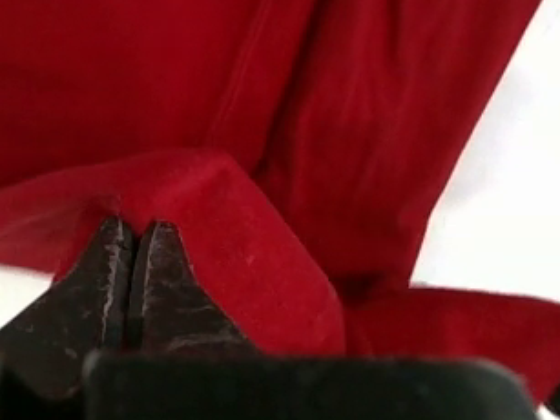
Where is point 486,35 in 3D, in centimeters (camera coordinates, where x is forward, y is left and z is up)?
(31.8, -8.7, 7.5)

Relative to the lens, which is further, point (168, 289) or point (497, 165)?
point (497, 165)

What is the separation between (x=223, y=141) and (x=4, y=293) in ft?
0.34

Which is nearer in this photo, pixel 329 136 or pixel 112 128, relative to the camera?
pixel 112 128

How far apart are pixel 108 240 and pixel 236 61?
0.518 ft

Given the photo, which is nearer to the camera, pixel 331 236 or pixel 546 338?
pixel 546 338

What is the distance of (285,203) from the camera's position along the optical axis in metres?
0.30

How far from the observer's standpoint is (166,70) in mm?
259

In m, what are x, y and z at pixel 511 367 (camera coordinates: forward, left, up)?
(0.248, -0.073, -0.050)

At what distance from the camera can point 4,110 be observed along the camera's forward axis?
0.23 meters

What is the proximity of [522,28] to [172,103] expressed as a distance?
163 mm

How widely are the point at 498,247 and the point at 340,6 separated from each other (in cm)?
18.4

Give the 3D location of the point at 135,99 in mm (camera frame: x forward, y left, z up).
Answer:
(256, 53, 40)

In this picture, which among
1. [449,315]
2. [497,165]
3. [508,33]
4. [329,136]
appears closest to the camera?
[449,315]

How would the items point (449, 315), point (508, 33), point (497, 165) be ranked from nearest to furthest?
point (449, 315), point (508, 33), point (497, 165)

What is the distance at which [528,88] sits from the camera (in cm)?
35.6

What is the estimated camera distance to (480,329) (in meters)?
0.26

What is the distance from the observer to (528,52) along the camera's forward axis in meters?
0.34

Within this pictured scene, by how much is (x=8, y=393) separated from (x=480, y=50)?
309 mm

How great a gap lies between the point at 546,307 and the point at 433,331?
38 mm

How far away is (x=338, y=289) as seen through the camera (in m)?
0.33

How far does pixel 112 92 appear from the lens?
0.819 feet

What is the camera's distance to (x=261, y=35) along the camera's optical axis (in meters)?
0.27
